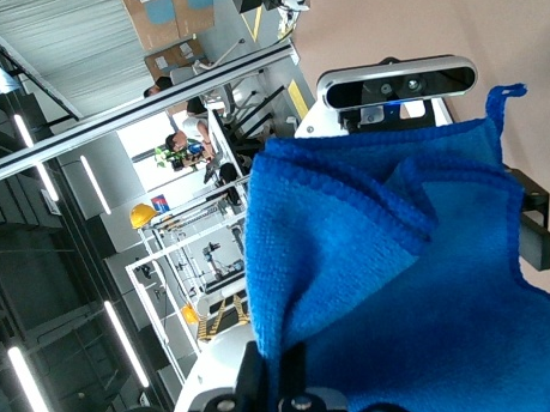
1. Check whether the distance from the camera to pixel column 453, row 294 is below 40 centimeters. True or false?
True
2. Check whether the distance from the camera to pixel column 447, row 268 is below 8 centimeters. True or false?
False
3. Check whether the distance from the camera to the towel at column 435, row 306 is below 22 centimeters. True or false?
True
